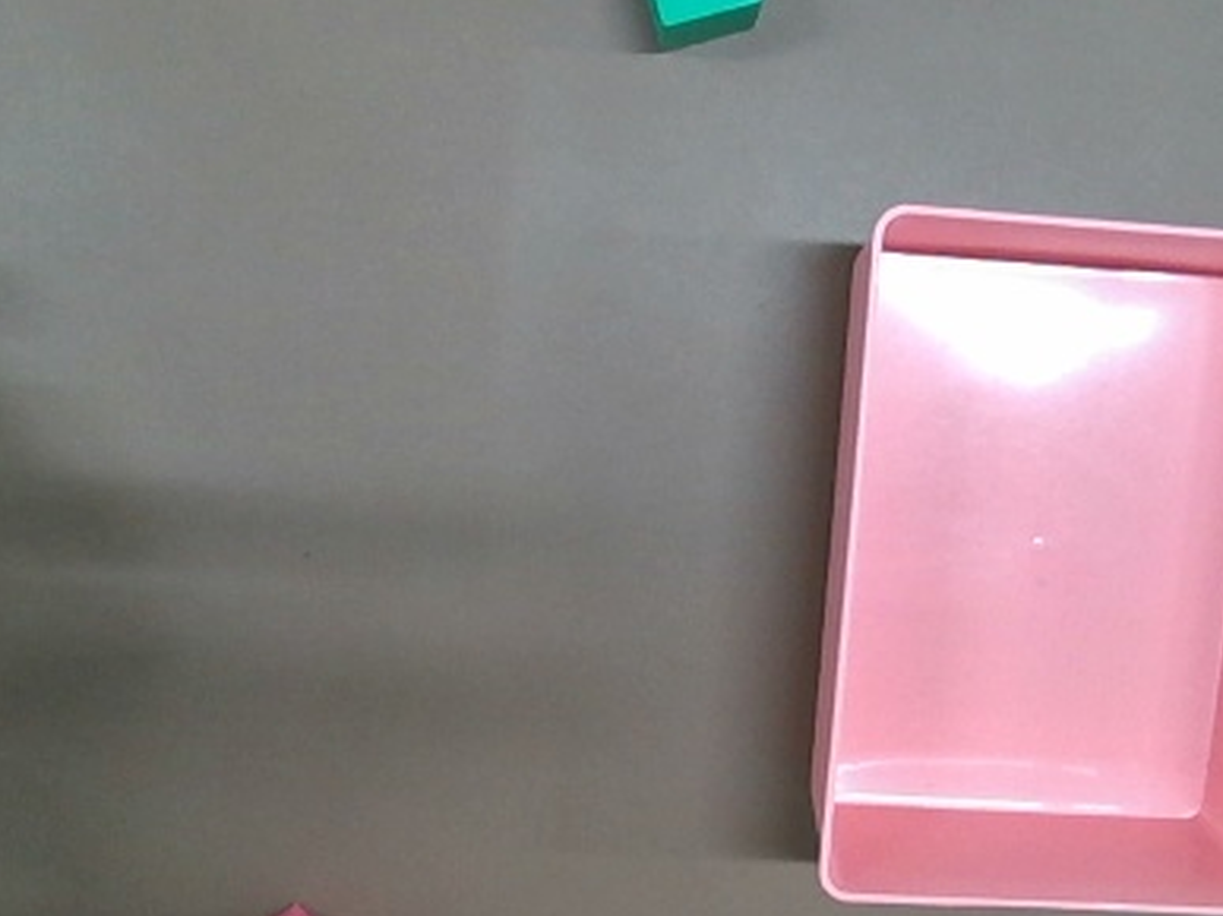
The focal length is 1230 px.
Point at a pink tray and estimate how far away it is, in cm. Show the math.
Pixel: (1107, 462)
Edges: (1078, 904), (1132, 224)
Span in the image = sqrt((1132 - 1078)^2 + (904 - 224)^2) = 682 px
Physical span ≈ 33.2 cm
Depth = focal length * physical span / span in the image = 1230 * 33.2 / 682 = 59.9 cm
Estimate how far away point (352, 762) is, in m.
0.663
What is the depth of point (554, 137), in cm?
61.6
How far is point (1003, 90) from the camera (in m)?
0.619
